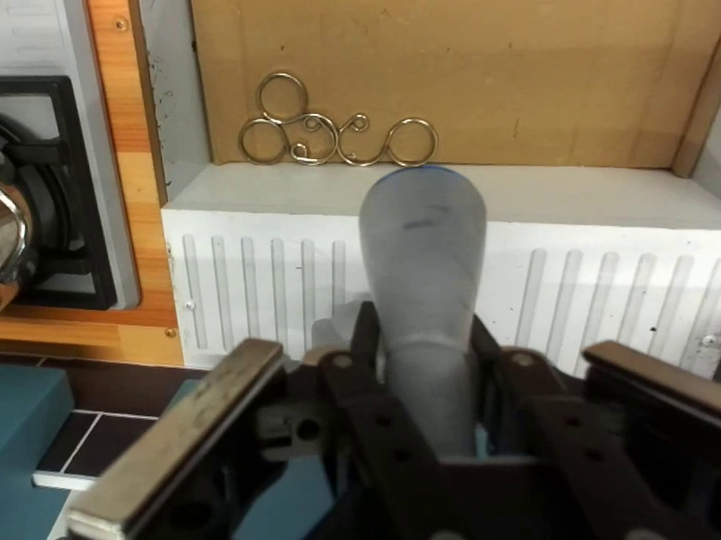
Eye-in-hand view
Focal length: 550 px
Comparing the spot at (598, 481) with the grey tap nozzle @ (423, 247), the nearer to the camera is the spot at (598, 481).
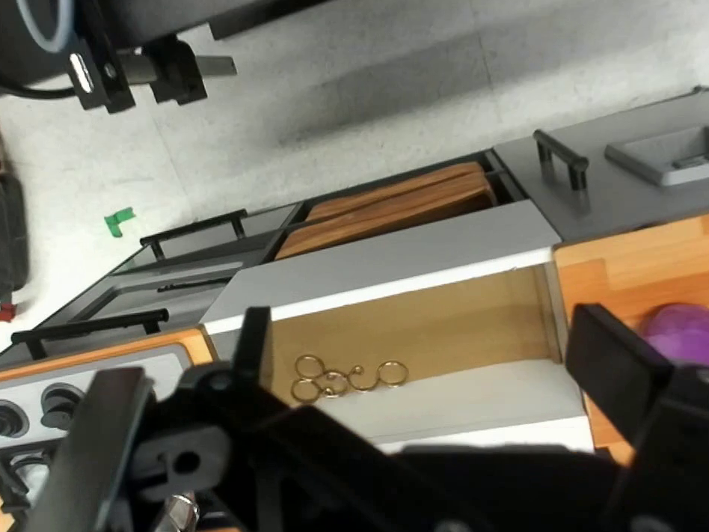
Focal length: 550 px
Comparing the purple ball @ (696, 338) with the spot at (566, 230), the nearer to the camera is the purple ball @ (696, 338).
